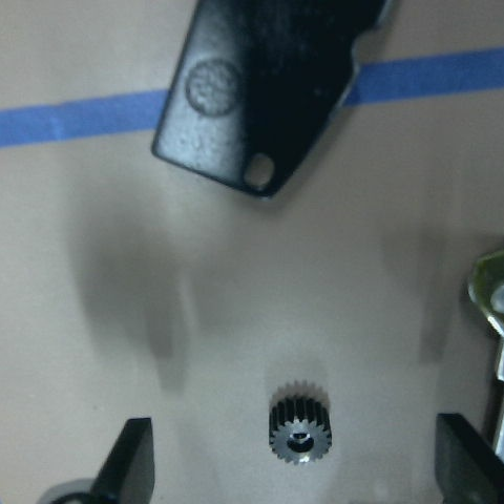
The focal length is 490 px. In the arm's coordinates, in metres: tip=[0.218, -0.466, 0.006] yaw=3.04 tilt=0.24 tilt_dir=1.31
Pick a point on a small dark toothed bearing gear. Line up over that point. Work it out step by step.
Small dark toothed bearing gear: at (300, 438)
Where the gripper would land: (291, 420)
Error right in the picture ~ 0.003 m
Error up in the picture ~ -0.010 m
Picture right, in the arm's axes = (cos(yaw), sin(yaw)) = (cos(3.04), sin(3.04)) = (-0.995, 0.101)
Picture up, in the arm's axes = (-sin(yaw), cos(yaw)) = (-0.101, -0.995)
Move = error right * picture right + error up * picture up = 0.003 * (-0.995, 0.101) + (-0.010) * (-0.101, -0.995) = (-0.002, 0.010) m
Goal = tip + move = (0.218, -0.466) + (-0.002, 0.010) = (0.216, -0.456) m
Distance to move = sqrt((-0.002)**2 + 0.010**2) = 0.010 m
Lined up before moving (within 0.02 m)? 0.010 < 0.02, so yes
